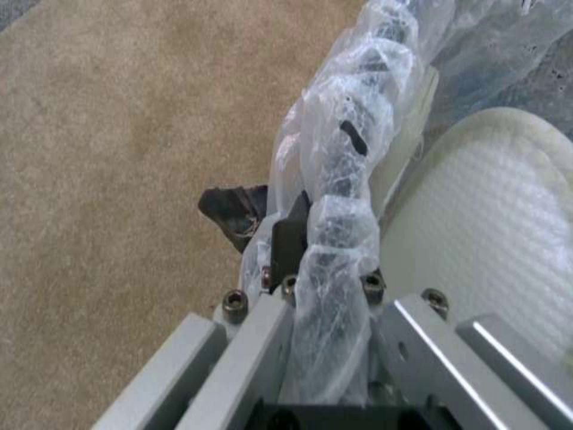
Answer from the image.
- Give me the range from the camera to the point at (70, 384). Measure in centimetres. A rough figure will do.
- About 30cm
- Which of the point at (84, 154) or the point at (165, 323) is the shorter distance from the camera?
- The point at (165, 323)
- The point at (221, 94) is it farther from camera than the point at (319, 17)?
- No
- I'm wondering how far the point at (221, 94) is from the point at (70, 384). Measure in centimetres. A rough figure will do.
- About 35cm
